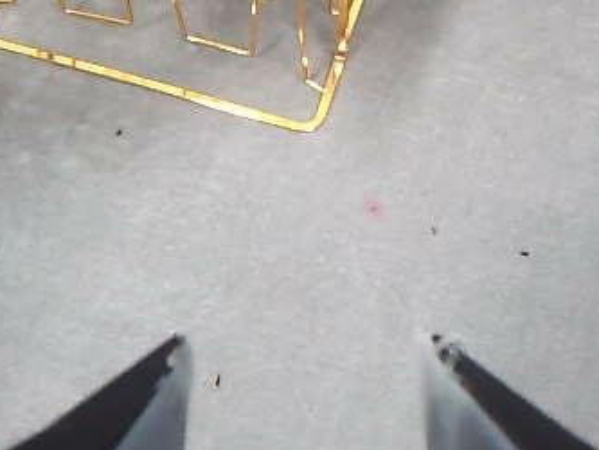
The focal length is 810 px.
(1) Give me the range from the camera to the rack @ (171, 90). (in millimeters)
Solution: 494 millimeters
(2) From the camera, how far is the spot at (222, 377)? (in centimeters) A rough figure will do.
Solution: 42 centimeters
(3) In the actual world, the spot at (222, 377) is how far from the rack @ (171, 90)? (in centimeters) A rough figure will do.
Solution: 18 centimeters
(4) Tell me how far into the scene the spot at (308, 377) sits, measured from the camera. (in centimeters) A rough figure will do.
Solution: 42 centimeters
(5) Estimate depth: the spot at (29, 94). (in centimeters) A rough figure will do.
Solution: 49 centimeters
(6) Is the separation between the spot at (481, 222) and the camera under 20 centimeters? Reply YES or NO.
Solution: NO
